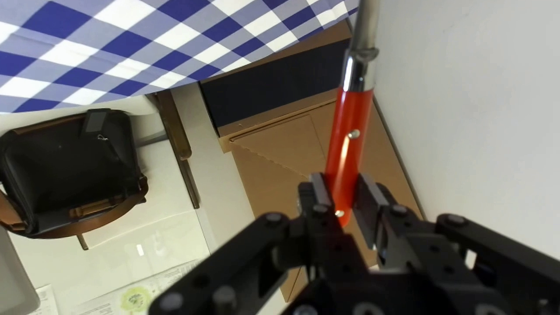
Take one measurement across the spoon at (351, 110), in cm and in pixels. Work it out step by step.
True span ≈ 1.4 cm
Edges: (335, 108), (369, 114)
Apparent span = √((369 − 335)² + (114 − 108)²) = 35 px
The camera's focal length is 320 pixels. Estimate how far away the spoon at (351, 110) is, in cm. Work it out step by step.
Distance from the camera = focal length × true span / apparent span = 320 × 1.4 / 35 = 12.8 cm
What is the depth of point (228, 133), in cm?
101.4
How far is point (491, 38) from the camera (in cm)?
62.4
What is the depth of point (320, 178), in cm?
16.0
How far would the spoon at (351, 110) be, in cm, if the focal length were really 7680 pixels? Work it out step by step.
Distance from the camera = focal length × true span / apparent span = 7680 × 1.4 / 35 = 307.2 cm
